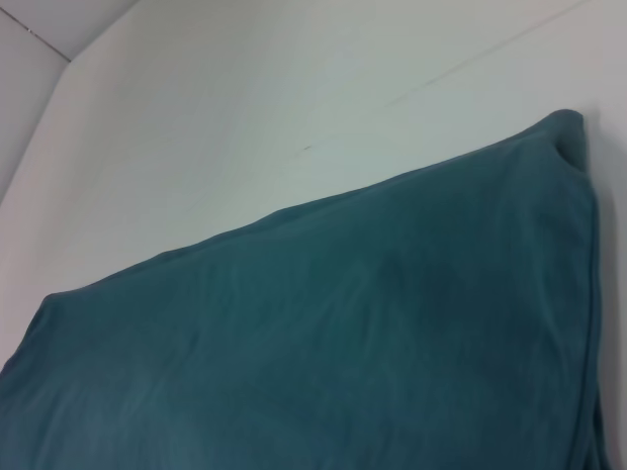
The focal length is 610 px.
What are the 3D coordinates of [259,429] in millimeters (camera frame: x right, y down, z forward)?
(-31, 110, 349)

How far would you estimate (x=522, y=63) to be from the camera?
36.1 centimetres

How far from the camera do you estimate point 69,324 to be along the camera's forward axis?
0.596m

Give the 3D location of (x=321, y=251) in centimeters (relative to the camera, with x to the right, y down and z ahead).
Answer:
(0.5, 1.0, 39.1)

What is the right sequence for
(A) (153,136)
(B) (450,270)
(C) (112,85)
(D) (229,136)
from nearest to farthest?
1. (B) (450,270)
2. (D) (229,136)
3. (A) (153,136)
4. (C) (112,85)

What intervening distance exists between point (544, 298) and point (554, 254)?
22 mm

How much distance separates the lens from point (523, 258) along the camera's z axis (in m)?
0.288

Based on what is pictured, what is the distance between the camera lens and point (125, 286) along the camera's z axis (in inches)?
22.02

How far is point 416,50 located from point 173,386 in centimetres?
29.2

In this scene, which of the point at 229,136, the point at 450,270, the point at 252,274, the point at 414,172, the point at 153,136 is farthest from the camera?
the point at 153,136

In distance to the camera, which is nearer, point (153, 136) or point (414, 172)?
point (414, 172)

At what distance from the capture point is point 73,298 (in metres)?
0.622

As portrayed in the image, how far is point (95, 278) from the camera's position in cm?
61.6

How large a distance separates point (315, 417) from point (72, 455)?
0.806 ft

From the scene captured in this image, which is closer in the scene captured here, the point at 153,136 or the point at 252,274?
the point at 252,274

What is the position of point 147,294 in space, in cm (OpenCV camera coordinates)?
(-14.1, 5.1, 52.3)

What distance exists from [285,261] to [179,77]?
1.389ft

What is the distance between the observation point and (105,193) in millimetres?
722

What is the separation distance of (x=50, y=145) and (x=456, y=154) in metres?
0.832

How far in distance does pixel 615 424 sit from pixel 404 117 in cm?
23.8

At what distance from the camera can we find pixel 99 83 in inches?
38.79

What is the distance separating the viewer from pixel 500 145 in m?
0.336

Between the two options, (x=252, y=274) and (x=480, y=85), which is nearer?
(x=480, y=85)
